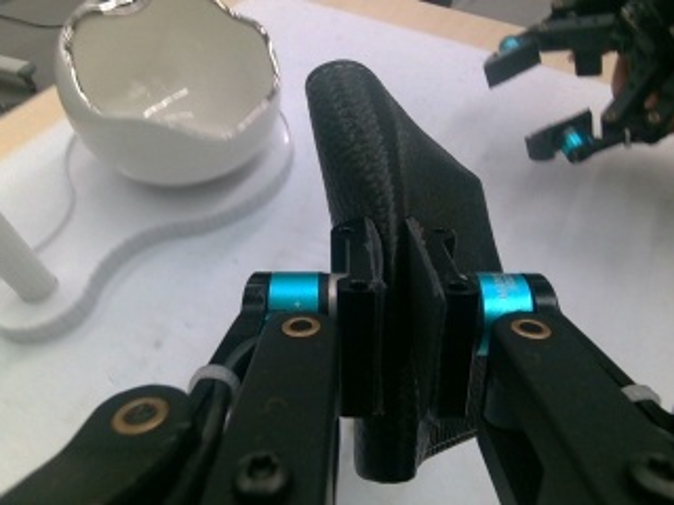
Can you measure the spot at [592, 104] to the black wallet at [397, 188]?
Just about 39 cm.
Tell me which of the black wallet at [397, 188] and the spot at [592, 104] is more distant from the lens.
My answer is the spot at [592, 104].
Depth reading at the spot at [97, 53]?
About 27 cm from the camera.
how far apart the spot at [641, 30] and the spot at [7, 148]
It's about 46 cm.
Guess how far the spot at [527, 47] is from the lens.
Looks like 32 cm.
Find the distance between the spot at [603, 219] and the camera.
33 cm from the camera.
